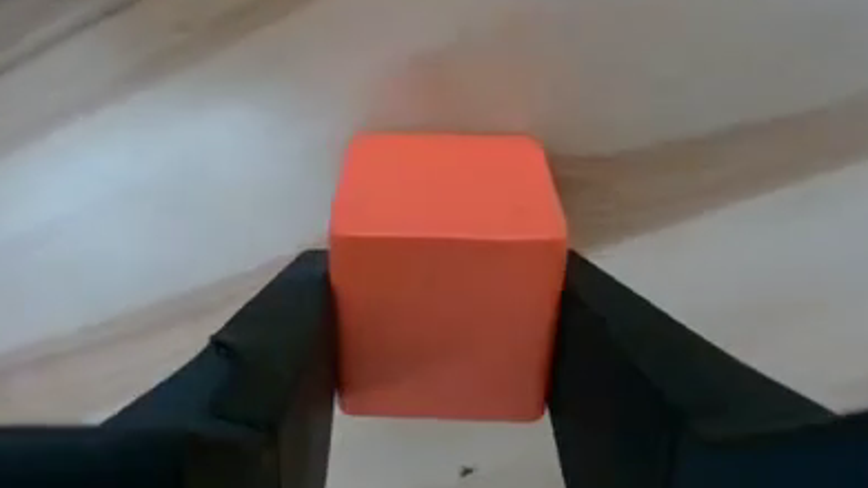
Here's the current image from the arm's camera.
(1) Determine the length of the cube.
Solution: 4.2 centimeters
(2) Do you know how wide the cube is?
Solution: 2.9 centimeters
